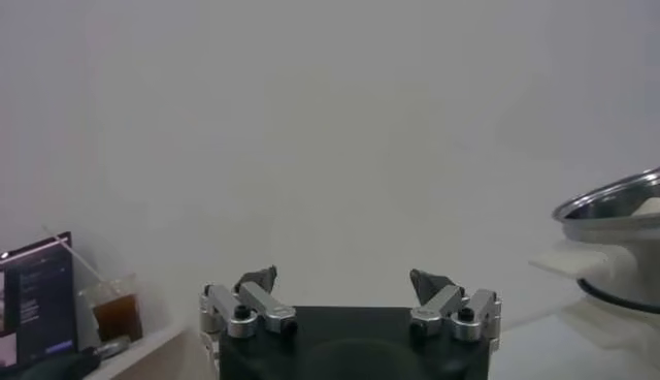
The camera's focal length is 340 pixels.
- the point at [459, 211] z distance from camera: 614 mm
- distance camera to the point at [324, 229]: 636 mm
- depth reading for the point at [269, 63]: 635 mm
